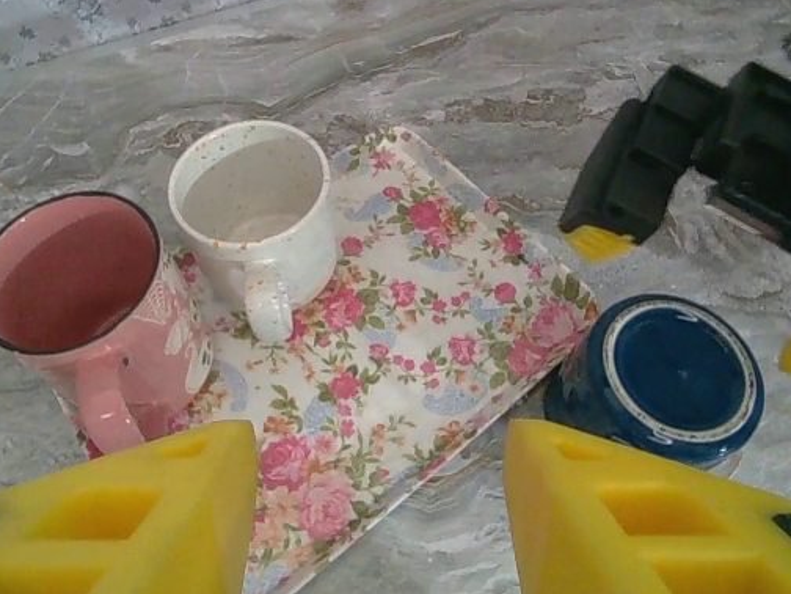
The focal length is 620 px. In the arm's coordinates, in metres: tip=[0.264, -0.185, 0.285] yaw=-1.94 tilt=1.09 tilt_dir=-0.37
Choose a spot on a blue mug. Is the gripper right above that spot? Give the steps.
Blue mug: pixel (659, 379)
Going straight down, the gripper lands: below the picture
Error right in the picture ≈ 0.130 m
Error up in the picture ≈ 0.088 m
Picture right, in the arm's axes = (cos(yaw), sin(yaw)) = (cos(-1.94), sin(-1.94)) = (-0.361, -0.933)
Picture up, in the arm's axes = (-sin(yaw), cos(yaw)) = (0.933, -0.361)
Move = error right × picture right + error up × picture up = 0.130 × (-0.361, -0.933) + 0.088 × (0.933, -0.361) = (0.035, -0.153) m
New position = tip + move = (0.264, -0.185) + (0.035, -0.153) = (0.299, -0.338) m
Length of the move = √(0.035² + (-0.153)²) = 0.157 m
Lined up (within 0.02 m)? 0.157 ≥ 0.02, so no
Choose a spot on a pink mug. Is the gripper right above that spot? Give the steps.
Pink mug: pixel (82, 300)
Going straight down, the gripper lands: below the picture
Error right in the picture ≈ -0.168 m
Error up in the picture ≈ 0.143 m
Picture right, in the arm's axes = (cos(yaw), sin(yaw)) = (cos(-1.94), sin(-1.94)) = (-0.361, -0.933)
Picture up, in the arm's axes = (-sin(yaw), cos(yaw)) = (0.933, -0.361)
Move = error right × picture right + error up × picture up = -0.168 × (-0.361, -0.933) + 0.143 × (0.933, -0.361) = (0.194, 0.105) m
New position = tip + move = (0.264, -0.185) + (0.194, 0.105) = (0.458, -0.080) m
Length of the move = √(0.194² + 0.105²) = 0.221 m
Lined up (within 0.02 m)? 0.221 ≥ 0.02, so no
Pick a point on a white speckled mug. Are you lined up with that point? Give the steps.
White speckled mug: pixel (255, 214)
Going straight down, the gripper lands: below the picture
Error right in the picture ≈ -0.086 m
Error up in the picture ≈ 0.227 m
Picture right, in the arm's axes = (cos(yaw), sin(yaw)) = (cos(-1.94), sin(-1.94)) = (-0.361, -0.933)
Picture up, in the arm's axes = (-sin(yaw), cos(yaw)) = (0.933, -0.361)
Move = error right × picture right + error up × picture up = -0.086 × (-0.361, -0.933) + 0.227 × (0.933, -0.361) = (0.243, -0.002) m
New position = tip + move = (0.264, -0.185) + (0.243, -0.002) = (0.507, -0.187) m
Length of the move = √(0.243² + (-0.002)²) = 0.243 m
Lined up (within 0.02 m)? 0.243 ≥ 0.02, so no
